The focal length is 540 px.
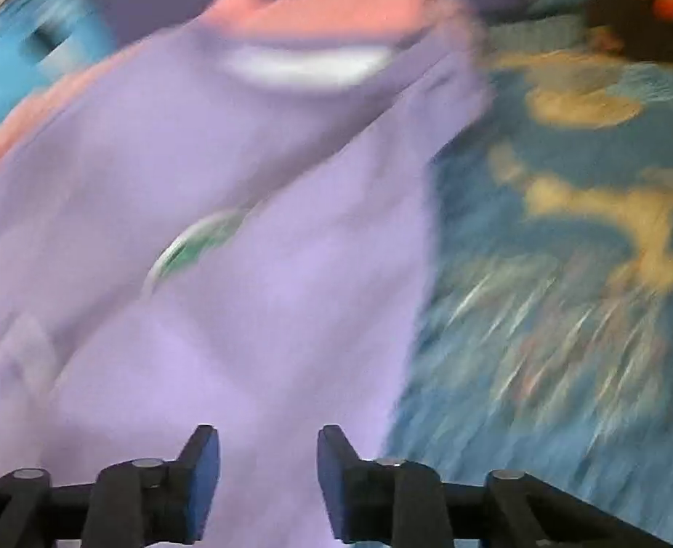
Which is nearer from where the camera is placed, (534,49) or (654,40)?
(654,40)

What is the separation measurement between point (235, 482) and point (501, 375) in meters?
0.12

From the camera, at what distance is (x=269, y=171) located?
322mm

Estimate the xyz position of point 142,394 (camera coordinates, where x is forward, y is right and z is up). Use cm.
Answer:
(21.5, -8.3, -5.1)

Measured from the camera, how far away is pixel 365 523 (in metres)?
0.09

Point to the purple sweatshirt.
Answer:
(195,258)

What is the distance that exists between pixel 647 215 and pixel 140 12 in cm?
57.5

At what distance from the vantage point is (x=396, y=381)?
0.21 m

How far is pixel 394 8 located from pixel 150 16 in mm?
371

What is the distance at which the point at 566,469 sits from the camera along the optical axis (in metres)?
0.18

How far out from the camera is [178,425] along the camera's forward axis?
0.670ft

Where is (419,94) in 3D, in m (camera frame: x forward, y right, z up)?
(0.280, 0.047, 0.097)

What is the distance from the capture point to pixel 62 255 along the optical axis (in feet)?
1.14

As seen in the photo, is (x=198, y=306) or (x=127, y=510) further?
(x=198, y=306)

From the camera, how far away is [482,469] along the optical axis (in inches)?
7.54

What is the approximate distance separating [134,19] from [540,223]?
1.760 feet

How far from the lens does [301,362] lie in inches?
8.32

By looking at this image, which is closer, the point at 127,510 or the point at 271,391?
the point at 127,510
